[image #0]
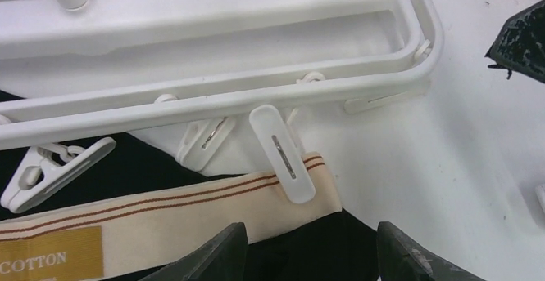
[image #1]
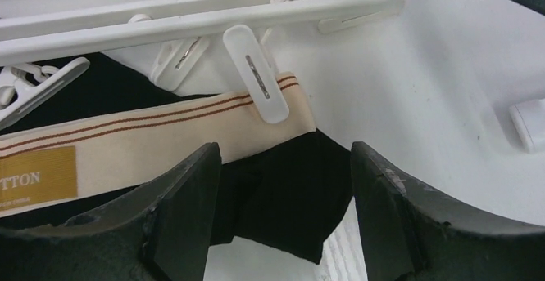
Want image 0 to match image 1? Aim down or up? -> down
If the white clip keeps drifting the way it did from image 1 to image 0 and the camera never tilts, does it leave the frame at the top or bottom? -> bottom
